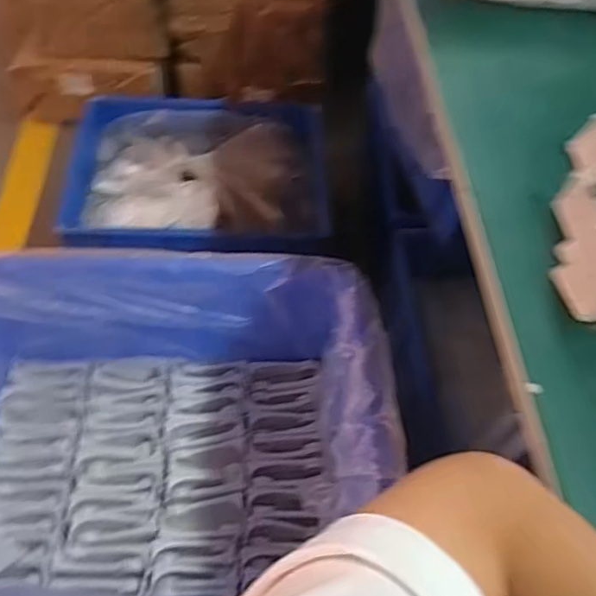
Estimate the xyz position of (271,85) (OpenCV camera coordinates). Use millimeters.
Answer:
(-73, -572, 1550)

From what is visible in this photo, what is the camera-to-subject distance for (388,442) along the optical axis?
0.62 metres

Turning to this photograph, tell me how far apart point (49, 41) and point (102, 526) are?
1.22 meters

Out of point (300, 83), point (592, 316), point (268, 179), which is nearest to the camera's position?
point (592, 316)

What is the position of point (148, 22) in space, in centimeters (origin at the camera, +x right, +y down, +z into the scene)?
(-38.1, -69.6, 144.1)

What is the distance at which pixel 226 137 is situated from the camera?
1.29 m

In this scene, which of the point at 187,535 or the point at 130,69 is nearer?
the point at 187,535

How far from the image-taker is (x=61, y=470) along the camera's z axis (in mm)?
815

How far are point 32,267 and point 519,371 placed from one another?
0.55 m

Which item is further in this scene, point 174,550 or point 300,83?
point 300,83

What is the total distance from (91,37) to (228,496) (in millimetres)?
1211

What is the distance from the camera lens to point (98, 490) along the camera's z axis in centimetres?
82.8

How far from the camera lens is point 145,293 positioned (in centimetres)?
76.1

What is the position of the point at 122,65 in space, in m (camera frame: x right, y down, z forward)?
(-0.470, -0.620, 1.519)

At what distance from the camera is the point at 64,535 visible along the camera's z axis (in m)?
0.77

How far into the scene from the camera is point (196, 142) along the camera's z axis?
130.7 cm

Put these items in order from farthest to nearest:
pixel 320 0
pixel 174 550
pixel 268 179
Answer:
pixel 320 0, pixel 268 179, pixel 174 550

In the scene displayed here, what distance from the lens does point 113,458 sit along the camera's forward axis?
2.805 feet

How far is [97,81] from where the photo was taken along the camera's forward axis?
5.066 feet

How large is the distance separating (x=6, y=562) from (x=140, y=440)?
222 millimetres

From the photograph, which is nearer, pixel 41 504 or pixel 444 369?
pixel 41 504

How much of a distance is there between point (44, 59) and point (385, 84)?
91.1cm

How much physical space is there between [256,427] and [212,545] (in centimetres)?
17.0
